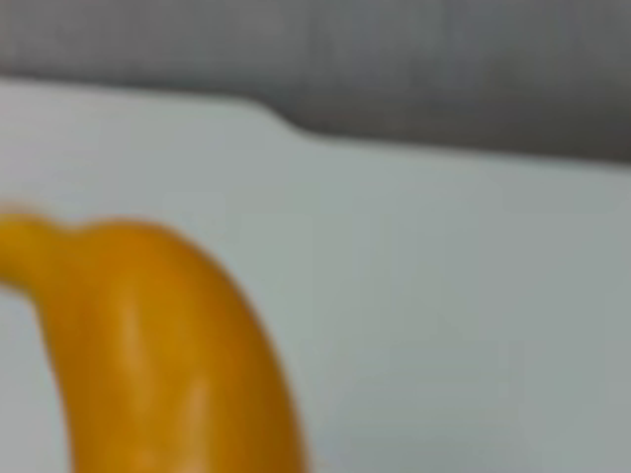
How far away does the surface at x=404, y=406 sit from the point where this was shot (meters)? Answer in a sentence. It's about 0.418 metres away.
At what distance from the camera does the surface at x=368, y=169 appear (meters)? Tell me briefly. Somewhere near 0.546 metres.
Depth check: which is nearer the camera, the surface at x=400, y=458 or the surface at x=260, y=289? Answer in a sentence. The surface at x=400, y=458 is closest.
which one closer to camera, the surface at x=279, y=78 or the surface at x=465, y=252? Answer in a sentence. The surface at x=465, y=252 is nearer.
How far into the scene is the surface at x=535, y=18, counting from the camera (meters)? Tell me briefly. Around 0.521 metres.
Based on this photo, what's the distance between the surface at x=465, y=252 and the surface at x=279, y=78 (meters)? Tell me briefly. Straight line: 0.171 metres.
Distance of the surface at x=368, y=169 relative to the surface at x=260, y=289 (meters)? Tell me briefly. roughly 0.091 metres
